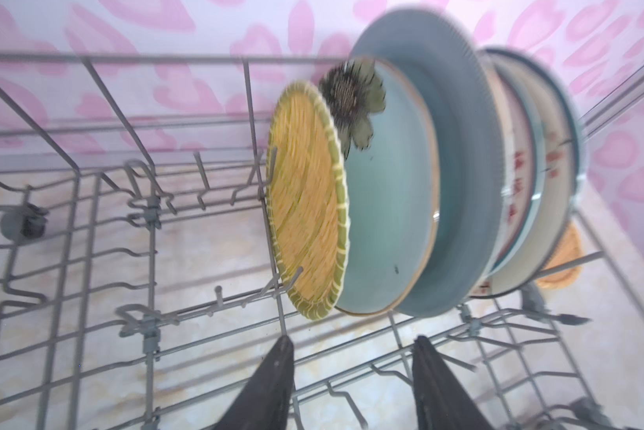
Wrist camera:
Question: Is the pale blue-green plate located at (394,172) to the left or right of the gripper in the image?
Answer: right

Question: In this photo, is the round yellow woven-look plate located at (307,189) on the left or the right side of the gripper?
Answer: left

